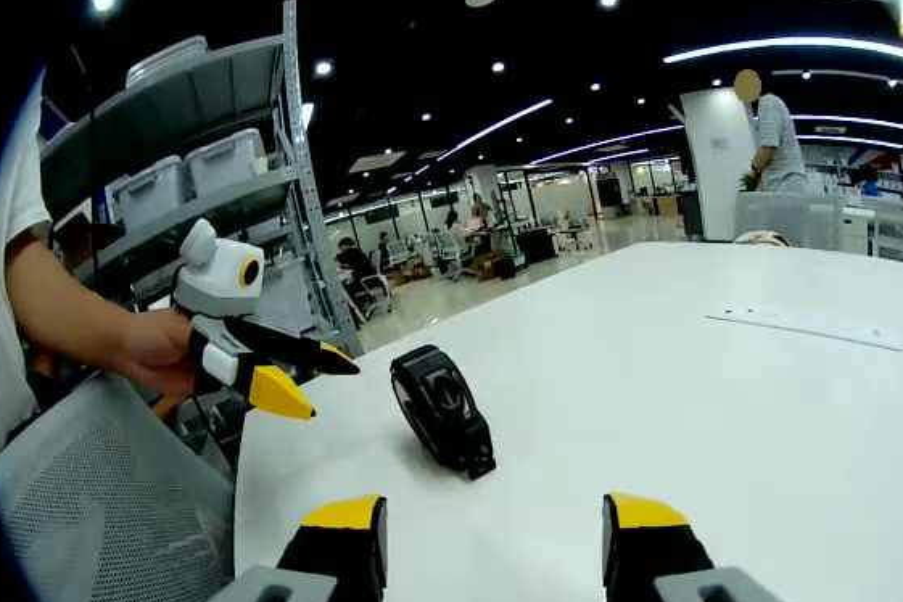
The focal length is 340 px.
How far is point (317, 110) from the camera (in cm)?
280.4
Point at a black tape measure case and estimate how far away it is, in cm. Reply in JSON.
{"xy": [435, 398], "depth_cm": 23.6}
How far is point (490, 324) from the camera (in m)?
0.580
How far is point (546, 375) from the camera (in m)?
0.365
